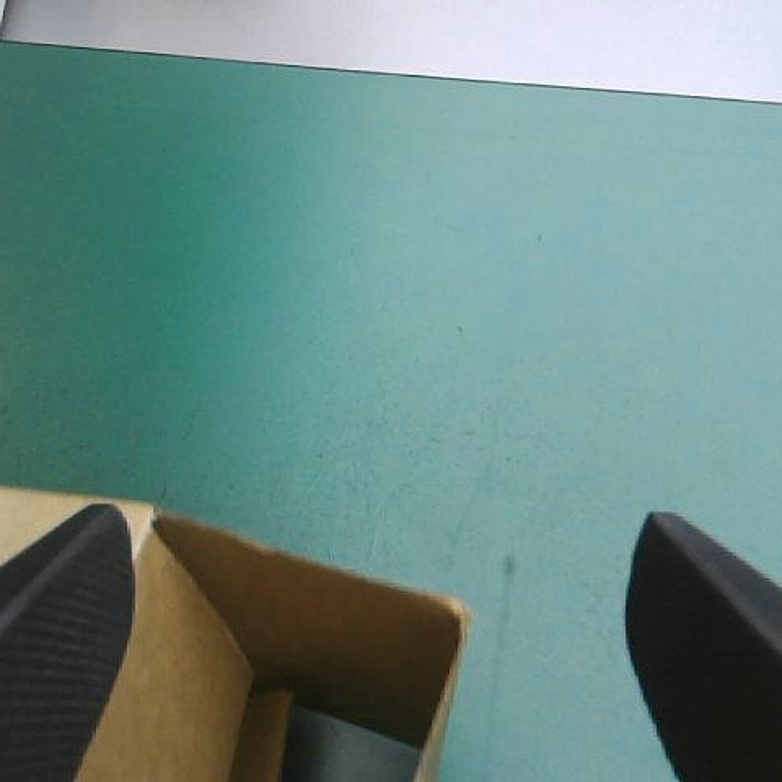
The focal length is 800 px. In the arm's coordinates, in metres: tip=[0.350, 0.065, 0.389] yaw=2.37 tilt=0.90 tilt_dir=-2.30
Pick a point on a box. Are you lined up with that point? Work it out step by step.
Box: at (295, 626)
Going straight down, the gripper lands at: (401, 753)
Offset right in the picture ≈ -0.040 m
Offset up in the picture ≈ 0.035 m
Picture right, in the arm's axes = (cos(yaw), sin(yaw)) = (cos(2.37), sin(2.37)) = (-0.717, 0.697)
Picture up, in the arm's axes = (-sin(yaw), cos(yaw)) = (-0.697, -0.717)
Move = offset right · picture right + offset up · picture up = -0.040 · (-0.717, 0.697) + 0.035 · (-0.697, -0.717) = (0.004, -0.053) m
New position = tip + move = (0.350, 0.065) + (0.004, -0.053) = (0.354, 0.012) m
Length of the move = √(0.004² + (-0.053)²) = 0.053 m
Lined up (within 0.02 m)? 0.053 ≥ 0.02, so no
